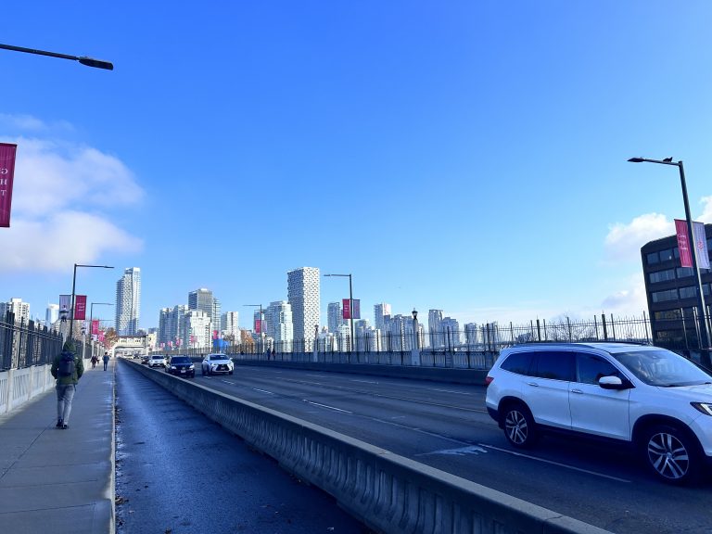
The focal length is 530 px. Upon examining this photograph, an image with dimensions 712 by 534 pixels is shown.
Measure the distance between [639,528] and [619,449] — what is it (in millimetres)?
2365

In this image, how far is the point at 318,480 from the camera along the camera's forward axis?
704 centimetres

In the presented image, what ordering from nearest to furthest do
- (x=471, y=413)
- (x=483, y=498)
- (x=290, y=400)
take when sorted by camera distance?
(x=483, y=498), (x=471, y=413), (x=290, y=400)

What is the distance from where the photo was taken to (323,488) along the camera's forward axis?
6.85m

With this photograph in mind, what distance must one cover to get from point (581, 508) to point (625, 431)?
1.89 metres

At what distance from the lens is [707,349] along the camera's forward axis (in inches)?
687

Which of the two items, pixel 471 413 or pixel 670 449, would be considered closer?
pixel 670 449

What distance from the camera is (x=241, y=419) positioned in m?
11.6

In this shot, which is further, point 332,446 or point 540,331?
point 540,331

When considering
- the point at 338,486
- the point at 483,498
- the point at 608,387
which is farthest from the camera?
the point at 608,387

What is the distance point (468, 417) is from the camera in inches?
531

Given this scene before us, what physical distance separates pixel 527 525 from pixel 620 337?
931 inches

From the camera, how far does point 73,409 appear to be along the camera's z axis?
16062mm

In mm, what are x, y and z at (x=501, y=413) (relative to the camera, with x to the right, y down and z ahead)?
(2719, 2737, 9844)

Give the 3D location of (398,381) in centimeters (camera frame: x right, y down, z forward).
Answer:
(229, 621, 2848)

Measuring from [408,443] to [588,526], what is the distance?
7.10 metres

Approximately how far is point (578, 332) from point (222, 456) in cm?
2161

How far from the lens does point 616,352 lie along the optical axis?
26.9 ft

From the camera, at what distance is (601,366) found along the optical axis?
8.20 m

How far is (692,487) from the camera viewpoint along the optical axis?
22.2ft

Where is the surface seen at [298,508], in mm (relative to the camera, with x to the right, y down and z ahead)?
(-693, 2935, 6383)

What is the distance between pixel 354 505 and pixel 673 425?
432 cm
